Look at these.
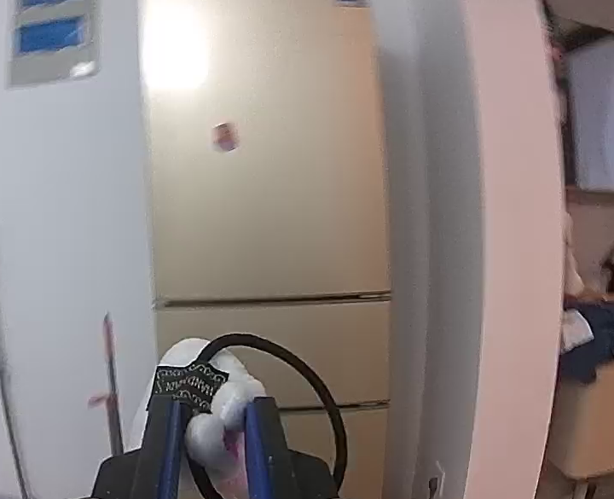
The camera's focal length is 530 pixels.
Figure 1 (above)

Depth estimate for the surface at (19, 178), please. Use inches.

61.5 inches

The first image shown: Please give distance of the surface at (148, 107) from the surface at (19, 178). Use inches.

30.7 inches

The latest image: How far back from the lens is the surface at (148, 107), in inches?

42.9 inches

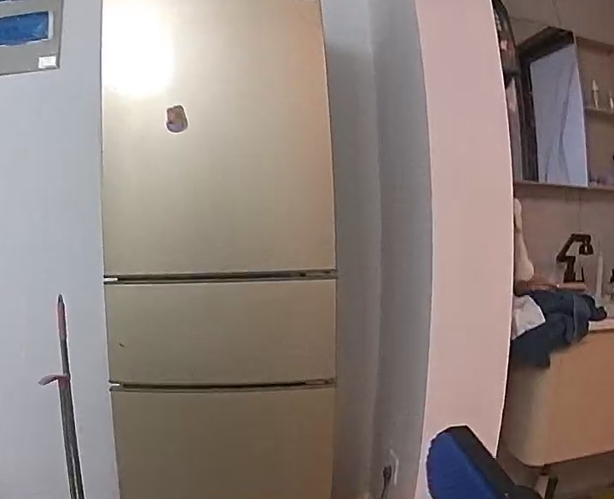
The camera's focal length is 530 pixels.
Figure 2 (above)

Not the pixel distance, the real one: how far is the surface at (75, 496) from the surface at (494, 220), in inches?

54.4 inches

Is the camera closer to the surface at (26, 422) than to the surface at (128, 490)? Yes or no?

no

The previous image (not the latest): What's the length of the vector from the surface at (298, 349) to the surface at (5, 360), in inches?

44.6 inches

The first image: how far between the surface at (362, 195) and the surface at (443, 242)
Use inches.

20.0 inches

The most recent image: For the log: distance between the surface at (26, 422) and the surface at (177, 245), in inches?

40.0 inches

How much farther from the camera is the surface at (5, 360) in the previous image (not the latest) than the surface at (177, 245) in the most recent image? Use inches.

17.9 inches

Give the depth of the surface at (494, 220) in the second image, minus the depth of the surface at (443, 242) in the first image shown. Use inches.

-9.4 inches

